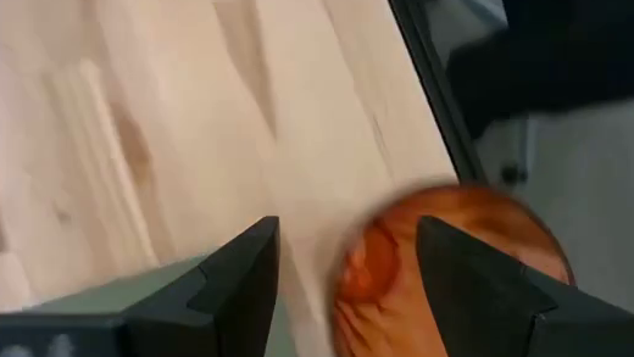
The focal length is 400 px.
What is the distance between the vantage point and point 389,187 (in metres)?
0.312

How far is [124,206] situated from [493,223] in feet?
0.930

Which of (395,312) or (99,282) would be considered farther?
(395,312)

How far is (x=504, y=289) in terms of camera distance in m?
0.068

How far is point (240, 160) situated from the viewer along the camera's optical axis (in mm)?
298

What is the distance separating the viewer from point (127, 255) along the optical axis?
280mm

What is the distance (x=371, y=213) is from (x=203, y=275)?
0.806 ft

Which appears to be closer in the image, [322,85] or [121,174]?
[121,174]

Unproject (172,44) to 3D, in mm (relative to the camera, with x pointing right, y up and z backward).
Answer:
(-112, 104, -301)

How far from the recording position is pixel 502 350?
6.8 cm

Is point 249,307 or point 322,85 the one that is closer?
point 249,307

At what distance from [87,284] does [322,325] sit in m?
0.168

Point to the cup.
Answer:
(412, 273)

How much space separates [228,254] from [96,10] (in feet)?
0.986

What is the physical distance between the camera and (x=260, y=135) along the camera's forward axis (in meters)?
0.302

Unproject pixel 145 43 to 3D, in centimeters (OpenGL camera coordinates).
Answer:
(-13.1, 10.4, -29.8)

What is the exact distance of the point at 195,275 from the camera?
70 millimetres

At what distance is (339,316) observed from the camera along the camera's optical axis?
0.963ft
